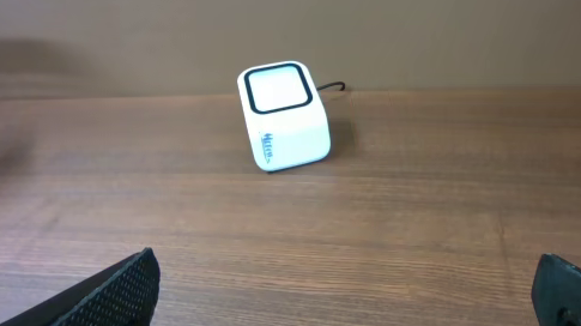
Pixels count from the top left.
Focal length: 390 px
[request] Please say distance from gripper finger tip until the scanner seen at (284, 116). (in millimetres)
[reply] I estimate 344 millimetres.
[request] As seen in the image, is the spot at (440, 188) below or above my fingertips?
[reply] In the image, the spot at (440, 188) is above the fingertips.
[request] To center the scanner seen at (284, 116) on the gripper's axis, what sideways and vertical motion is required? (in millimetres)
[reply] Move 70 millimetres to the left and 94 millimetres down.
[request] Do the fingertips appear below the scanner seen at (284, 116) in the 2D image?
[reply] Yes.
